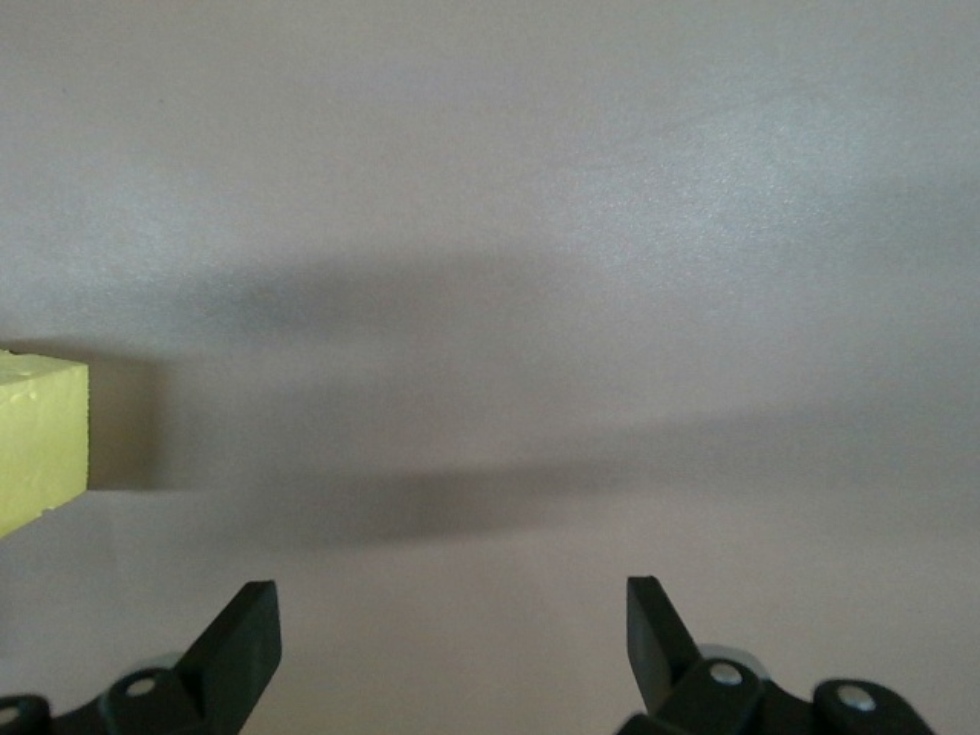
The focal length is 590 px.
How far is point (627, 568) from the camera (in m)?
0.258
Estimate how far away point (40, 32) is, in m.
0.224
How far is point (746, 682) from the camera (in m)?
0.101
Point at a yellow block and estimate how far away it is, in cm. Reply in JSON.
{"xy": [42, 389], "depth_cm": 22.7}
